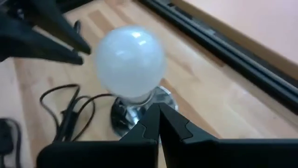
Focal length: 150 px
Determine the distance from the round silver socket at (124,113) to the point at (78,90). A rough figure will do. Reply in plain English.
The round silver socket at (124,113) and the point at (78,90) are 11cm apart.
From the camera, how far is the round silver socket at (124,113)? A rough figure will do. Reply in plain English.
The round silver socket at (124,113) sits 22cm from the camera.
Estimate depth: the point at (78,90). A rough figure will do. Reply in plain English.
Measured from the camera, the point at (78,90) is 27cm away.
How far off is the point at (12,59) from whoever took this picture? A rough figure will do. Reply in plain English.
The distance from the camera to the point at (12,59) is 34cm.
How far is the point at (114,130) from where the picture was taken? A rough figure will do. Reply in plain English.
From the viewpoint of this photo, the point at (114,130) is 22cm away.
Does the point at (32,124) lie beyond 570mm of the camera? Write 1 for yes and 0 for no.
0
